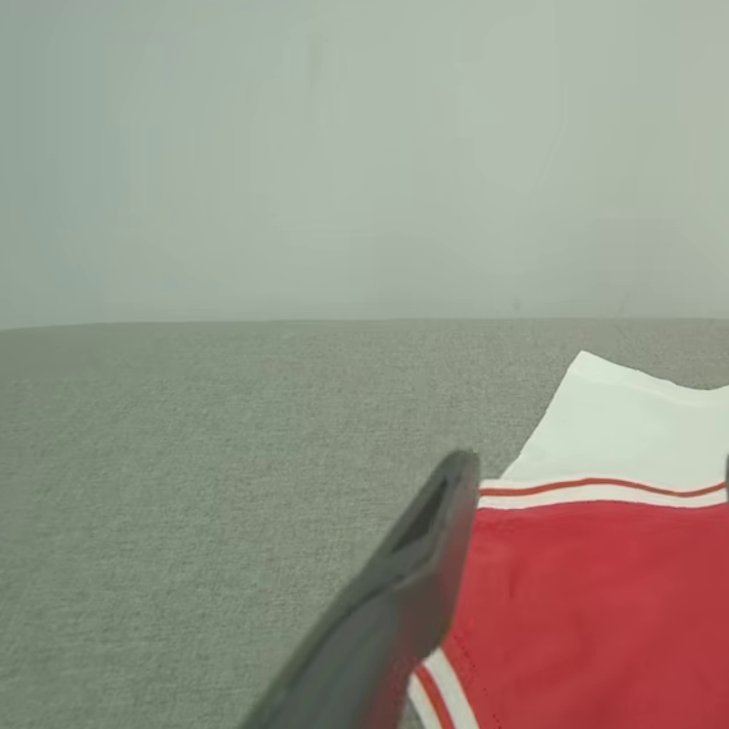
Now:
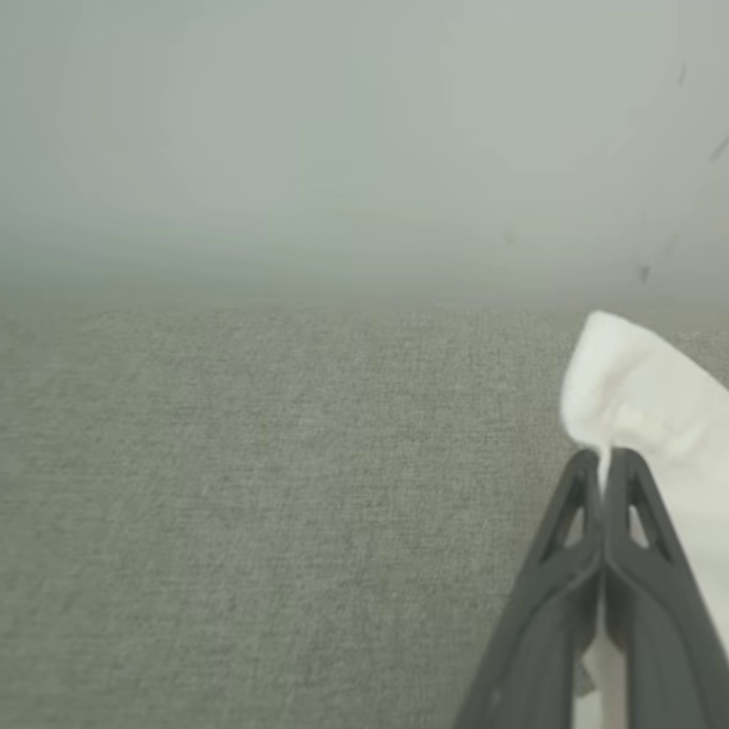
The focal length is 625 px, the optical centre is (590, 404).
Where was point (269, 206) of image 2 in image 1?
[327, 278]
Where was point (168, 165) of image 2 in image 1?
[266, 253]
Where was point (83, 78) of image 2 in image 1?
[224, 200]
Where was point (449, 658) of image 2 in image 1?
[462, 401]
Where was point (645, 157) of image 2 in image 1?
[565, 238]
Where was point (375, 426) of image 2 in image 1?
[416, 340]
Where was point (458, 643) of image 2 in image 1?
[466, 397]
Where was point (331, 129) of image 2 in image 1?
[371, 227]
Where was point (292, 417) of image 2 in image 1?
[371, 338]
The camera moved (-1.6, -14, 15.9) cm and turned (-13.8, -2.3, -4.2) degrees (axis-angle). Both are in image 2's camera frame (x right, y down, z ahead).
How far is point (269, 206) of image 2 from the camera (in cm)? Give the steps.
Match in image 1: (327, 278)
Lens distortion: small
Without the rotation = (327, 278) rotated by (13.8, 2.3, 4.2) degrees = (351, 93)
Shift in y = 93 − 206 = -113 px
Pixels from centre = 93 − 404 = -311 px
Depth = (focal length × move down − pixels from centre × move ahead) / shift = (625 × (-14) − (-311) × 15.9) / (-113) = (-8750 − (-4944.9)) / (-113) = -3805.1 / (-113) = 33.7 cm
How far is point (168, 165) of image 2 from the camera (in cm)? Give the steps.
Match in image 1: (266, 253)
Lens distortion: too large to triangulate
Estimated depth ≈ 31.6 cm
